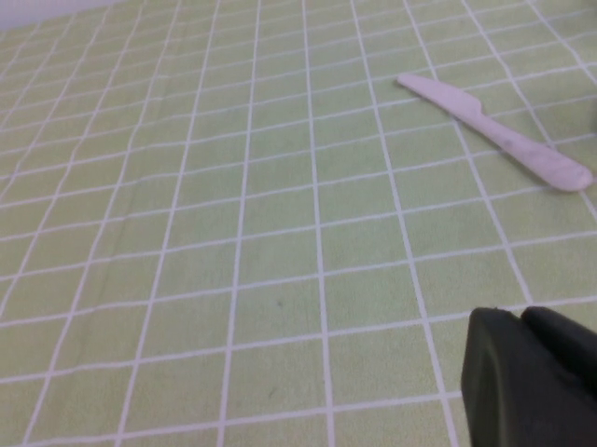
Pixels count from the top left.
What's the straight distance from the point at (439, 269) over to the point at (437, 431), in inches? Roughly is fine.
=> Approximately 3 inches.
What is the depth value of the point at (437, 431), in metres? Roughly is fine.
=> Approximately 0.22 metres.
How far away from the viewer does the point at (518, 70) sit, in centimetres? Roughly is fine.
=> Approximately 39 centimetres.
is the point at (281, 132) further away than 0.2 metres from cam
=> Yes.
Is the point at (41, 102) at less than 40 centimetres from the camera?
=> No.
